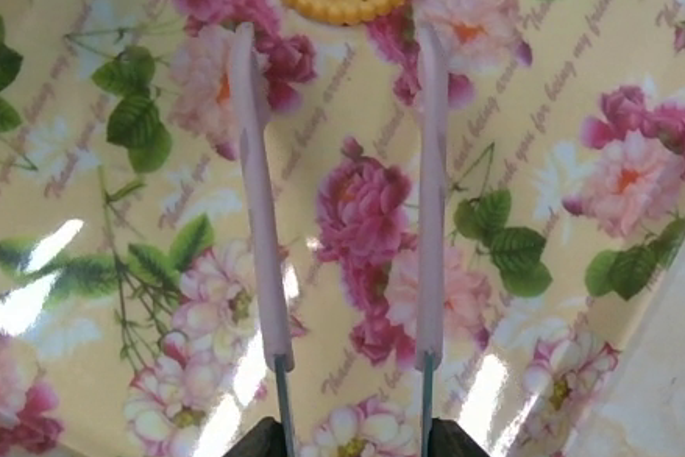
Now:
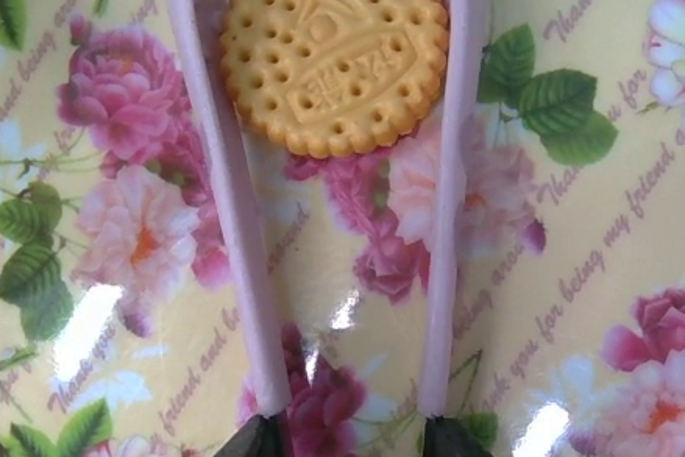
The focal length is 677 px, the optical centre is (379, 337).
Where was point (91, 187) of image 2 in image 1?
[178, 45]
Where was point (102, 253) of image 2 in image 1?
[192, 97]
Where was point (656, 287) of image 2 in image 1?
[613, 85]
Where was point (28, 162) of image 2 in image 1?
[122, 30]
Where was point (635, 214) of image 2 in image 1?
[593, 32]
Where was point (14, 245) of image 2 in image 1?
[117, 98]
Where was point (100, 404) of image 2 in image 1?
[202, 218]
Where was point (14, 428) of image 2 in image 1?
[131, 247]
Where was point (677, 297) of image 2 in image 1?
[628, 91]
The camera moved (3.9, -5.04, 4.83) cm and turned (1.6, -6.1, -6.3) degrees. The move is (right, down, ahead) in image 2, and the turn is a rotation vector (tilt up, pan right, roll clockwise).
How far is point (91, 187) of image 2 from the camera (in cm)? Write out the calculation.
In image 1: (178, 45)
Lens distortion: small
With the camera's turn undone = (178, 45) rotated by (-1.6, 6.1, 6.3) degrees = (287, 58)
Shift in x = 287 - 91 = 196 px
Pixels from centre = 287 - 379 = -92 px
Depth = (focal length · move right - pixels from centre · move ahead) / shift = (677 · 3.9 - (-92) · 4.83) / 196 = (2640.3 - (-444.36)) / 196 = 3084.66 / 196 = 15.7 cm
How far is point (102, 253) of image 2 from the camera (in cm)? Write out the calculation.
In image 1: (192, 97)
Lens distortion: small
With the camera's turn undone = (192, 97) rotated by (-1.6, 6.1, 6.3) degrees = (294, 108)
Shift in x = 294 - 102 = 192 px
Pixels from centre = 294 - 379 = -85 px
Depth = (focal length · move right - pixels from centre · move ahead) / shift = (677 · 3.9 - (-85) · 4.83) / 192 = (2640.3 - (-410.55)) / 192 = 3050.85 / 192 = 15.9 cm
